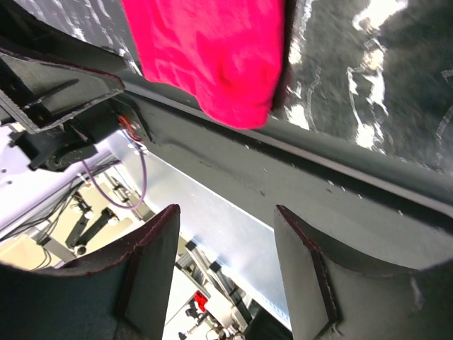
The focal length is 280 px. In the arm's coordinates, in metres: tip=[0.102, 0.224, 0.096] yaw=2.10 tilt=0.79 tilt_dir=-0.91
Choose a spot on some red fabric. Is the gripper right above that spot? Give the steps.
Red fabric: pixel (216, 49)
Going straight down, the gripper lands at: (317, 126)
Offset right in the picture ≈ -0.082 m
Offset up in the picture ≈ 0.026 m
Picture right, in the arm's axes = (cos(yaw), sin(yaw)) = (cos(2.10), sin(2.10)) = (-0.505, 0.863)
Picture up, in the arm's axes = (-sin(yaw), cos(yaw)) = (-0.863, -0.505)
Move = offset right × picture right + offset up × picture up = -0.082 × (-0.505, 0.863) + 0.026 × (-0.863, -0.505) = (0.019, -0.084) m
Goal = tip + move = (0.102, 0.224) + (0.019, -0.084) = (0.121, 0.140) m
Distance to move = √(0.019² + (-0.084)²) = 0.086 m
Lined up (within 0.02 m)? 0.086 ≥ 0.02, so no
